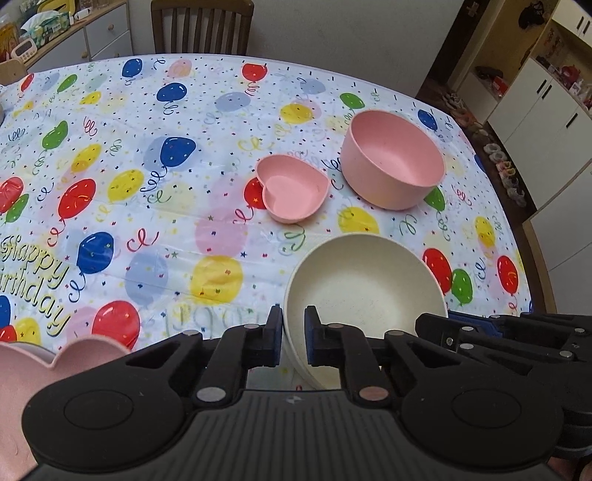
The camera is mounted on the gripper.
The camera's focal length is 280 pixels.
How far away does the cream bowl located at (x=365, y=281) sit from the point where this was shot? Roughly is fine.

0.19 m

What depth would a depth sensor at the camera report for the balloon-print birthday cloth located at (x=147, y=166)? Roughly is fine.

0.25 m

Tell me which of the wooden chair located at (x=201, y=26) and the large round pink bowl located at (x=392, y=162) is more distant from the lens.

the wooden chair

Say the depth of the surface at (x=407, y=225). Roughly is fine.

0.27 m

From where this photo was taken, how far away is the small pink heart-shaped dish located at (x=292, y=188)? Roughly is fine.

0.26 m

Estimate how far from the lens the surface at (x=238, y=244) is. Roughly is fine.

0.23 m

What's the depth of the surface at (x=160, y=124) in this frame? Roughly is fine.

0.28 m

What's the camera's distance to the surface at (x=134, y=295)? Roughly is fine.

0.19 m

